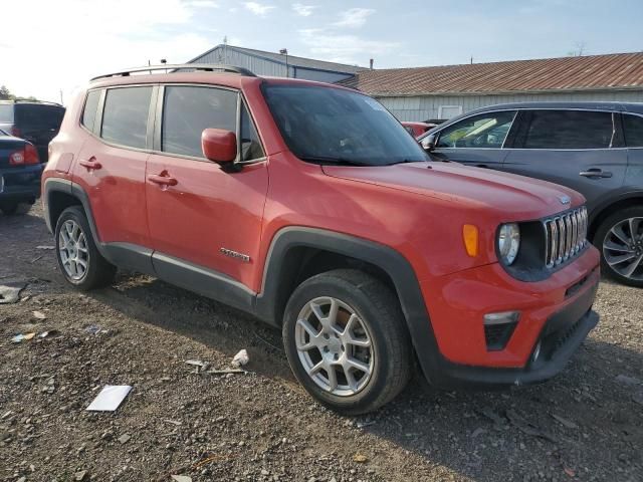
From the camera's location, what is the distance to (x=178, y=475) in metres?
2.32

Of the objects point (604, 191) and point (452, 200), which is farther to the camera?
point (604, 191)

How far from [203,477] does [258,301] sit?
1.03 metres

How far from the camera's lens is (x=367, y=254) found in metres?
2.50

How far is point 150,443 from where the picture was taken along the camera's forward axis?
2.54 metres

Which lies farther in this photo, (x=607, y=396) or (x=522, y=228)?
(x=607, y=396)

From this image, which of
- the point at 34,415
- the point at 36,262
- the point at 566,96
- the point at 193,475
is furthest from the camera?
the point at 566,96

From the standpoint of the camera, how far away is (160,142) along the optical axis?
3650 millimetres

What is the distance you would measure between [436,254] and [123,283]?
3495mm

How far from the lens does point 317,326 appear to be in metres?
2.90

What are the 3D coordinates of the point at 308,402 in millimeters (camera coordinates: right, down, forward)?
(-73, 944, 2943)

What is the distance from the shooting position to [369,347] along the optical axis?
2639mm

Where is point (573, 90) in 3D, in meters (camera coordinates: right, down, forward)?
(8.58, -5.12, 17.14)

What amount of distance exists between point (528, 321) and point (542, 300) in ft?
0.39

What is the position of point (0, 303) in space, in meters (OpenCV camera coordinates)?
(-2.74, 0.54, 4.30)

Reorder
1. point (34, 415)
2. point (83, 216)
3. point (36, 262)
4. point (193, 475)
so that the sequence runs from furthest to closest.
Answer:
point (36, 262) → point (83, 216) → point (34, 415) → point (193, 475)

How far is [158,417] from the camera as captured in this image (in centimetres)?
274

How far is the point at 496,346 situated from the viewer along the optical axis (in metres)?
2.35

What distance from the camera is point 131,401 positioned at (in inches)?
114

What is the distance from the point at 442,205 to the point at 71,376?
98.1 inches

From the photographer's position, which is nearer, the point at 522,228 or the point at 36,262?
the point at 522,228

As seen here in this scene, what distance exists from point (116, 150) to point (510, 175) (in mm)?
2942

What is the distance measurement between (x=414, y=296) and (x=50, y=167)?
372 centimetres
